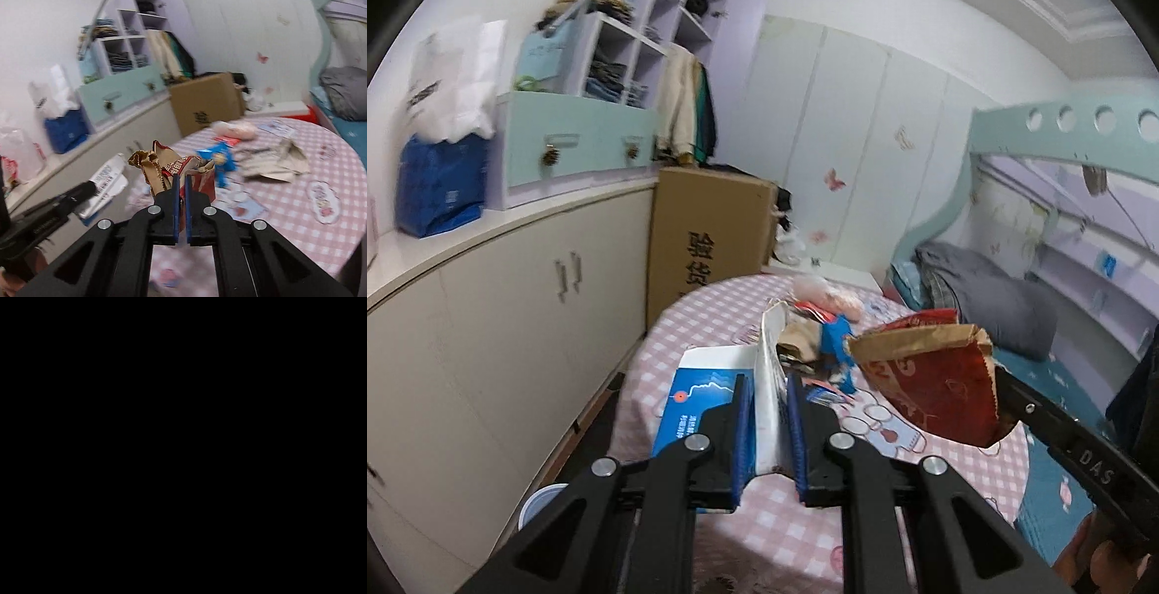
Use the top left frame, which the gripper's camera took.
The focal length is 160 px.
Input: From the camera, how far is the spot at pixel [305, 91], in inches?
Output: 48.8 in
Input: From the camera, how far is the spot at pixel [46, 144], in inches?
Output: 31.2 in
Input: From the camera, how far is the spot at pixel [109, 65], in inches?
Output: 34.1 in
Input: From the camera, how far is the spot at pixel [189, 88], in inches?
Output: 43.2 in
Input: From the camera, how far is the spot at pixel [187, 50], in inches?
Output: 55.4 in
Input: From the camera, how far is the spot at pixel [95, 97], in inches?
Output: 31.6 in
